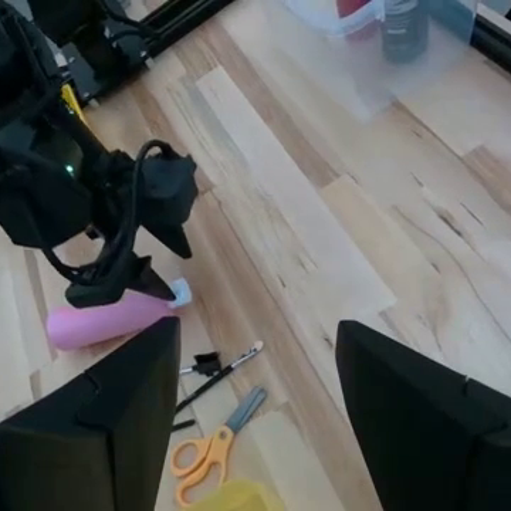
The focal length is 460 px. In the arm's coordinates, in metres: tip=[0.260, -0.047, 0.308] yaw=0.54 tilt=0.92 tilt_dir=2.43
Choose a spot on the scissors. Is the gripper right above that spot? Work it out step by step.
Scissors: at (210, 446)
Going straight down, the gripper lands at: (381, 459)
Offset right in the image ≈ -0.149 m
Offset up in the image ≈ 0.016 m
Image right, in the arm's axes = (cos(yaw), sin(yaw)) = (cos(0.54), sin(0.54)) = (0.858, 0.514)
Image up, in the arm's axes = (-sin(yaw), cos(yaw)) = (-0.514, 0.858)
Move = offset right × image right + offset up × image up = -0.149 × (0.858, 0.514) + 0.016 × (-0.514, 0.858) = (-0.136, -0.063) m
Goal = tip + move = (0.260, -0.047) + (-0.136, -0.063) = (0.124, -0.110) m
Distance to move = √((-0.136)² + (-0.063)²) = 0.150 m
Lined up (within 0.02 m)? 0.150 ≥ 0.02, so no
